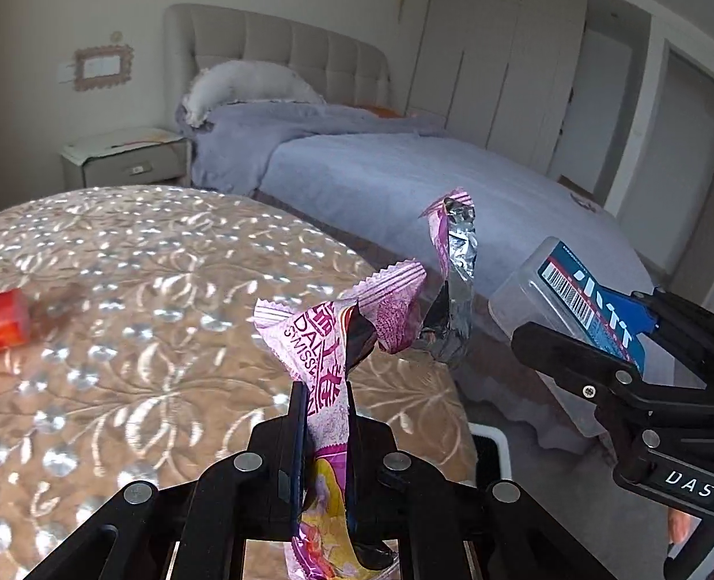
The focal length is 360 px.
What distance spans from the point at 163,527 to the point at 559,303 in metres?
0.14

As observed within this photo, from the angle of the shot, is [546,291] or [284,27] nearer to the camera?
[546,291]

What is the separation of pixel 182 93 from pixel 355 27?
1.57m

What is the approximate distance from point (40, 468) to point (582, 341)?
29.2cm

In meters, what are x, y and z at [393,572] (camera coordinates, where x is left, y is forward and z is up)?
(-0.025, 0.146, -0.151)

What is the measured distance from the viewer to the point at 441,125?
312.6 centimetres

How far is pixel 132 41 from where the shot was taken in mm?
1029

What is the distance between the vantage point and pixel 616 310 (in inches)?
5.43

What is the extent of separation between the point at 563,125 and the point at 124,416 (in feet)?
13.20

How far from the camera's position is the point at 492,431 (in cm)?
55.8

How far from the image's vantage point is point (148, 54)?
1.13m

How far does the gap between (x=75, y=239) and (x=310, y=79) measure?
2.00 meters

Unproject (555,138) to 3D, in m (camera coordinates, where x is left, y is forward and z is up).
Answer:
(-1.810, 2.623, 1.366)

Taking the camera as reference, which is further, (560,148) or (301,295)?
(560,148)

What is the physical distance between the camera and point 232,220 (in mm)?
439

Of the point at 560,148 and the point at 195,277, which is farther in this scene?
the point at 560,148

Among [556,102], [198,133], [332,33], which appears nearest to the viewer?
[198,133]

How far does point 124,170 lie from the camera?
1039mm

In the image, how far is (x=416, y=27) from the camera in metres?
2.69

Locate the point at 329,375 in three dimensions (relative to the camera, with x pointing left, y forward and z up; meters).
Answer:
(0.007, 0.093, -0.023)

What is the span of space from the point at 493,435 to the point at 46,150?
1.76 metres

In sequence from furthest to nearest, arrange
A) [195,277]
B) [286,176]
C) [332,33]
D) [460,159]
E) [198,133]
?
[332,33] → [460,159] → [198,133] → [286,176] → [195,277]

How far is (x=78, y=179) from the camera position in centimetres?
93.6
